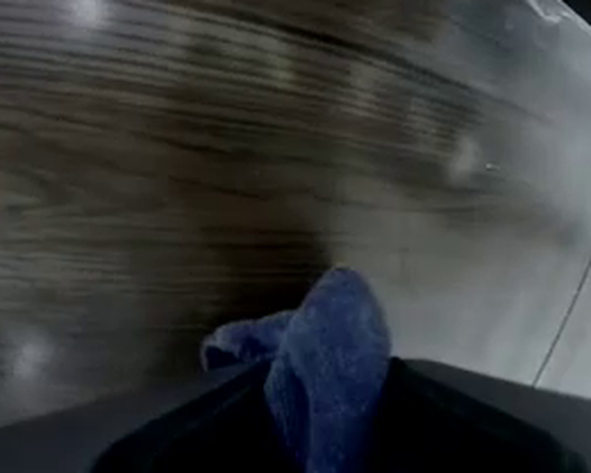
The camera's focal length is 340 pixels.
The cloth at (333, 367) sits 8 centimeters from the camera.
Looking at the spot at (371, 176) and the cabinet door at (221, 114), what sits nearer the lens is the cabinet door at (221, 114).
Taking depth into account, the spot at (294, 342) and the cabinet door at (221, 114) are 7 centimeters apart.
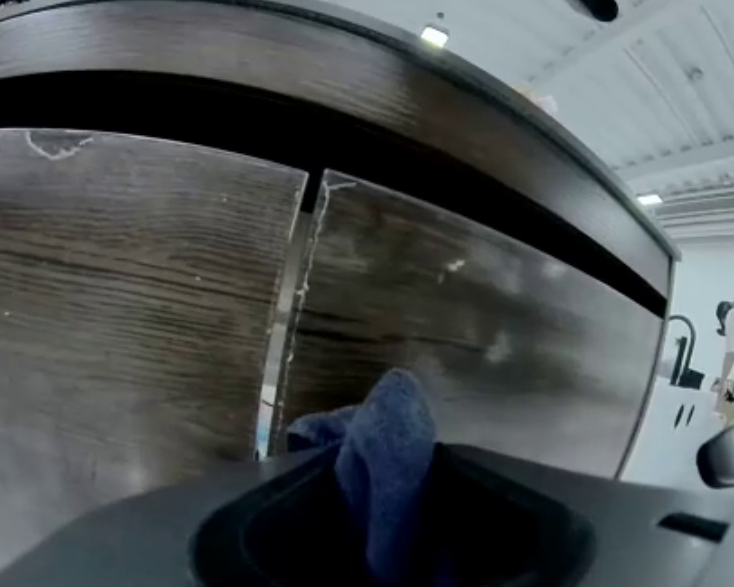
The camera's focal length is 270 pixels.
The cloth at (389, 448) sits 7 centimeters from the camera.
Looking at the spot at (268, 407) and the spot at (371, 553), what sits nearer the lens is the spot at (371, 553).
Taking depth into account, the cloth at (389, 448) and the spot at (371, 553) are 4 centimeters apart.
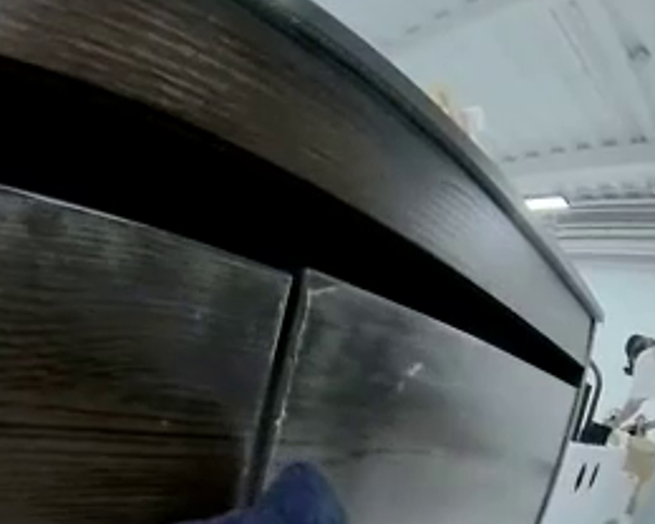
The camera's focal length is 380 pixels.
The spot at (265, 137) sits 12 centimeters from the camera.
Looking at the spot at (280, 122) and the spot at (585, 175), what sits nearer the lens is the spot at (280, 122).
Taking depth into account, the spot at (152, 308) and the spot at (46, 303) are 3 centimeters apart.
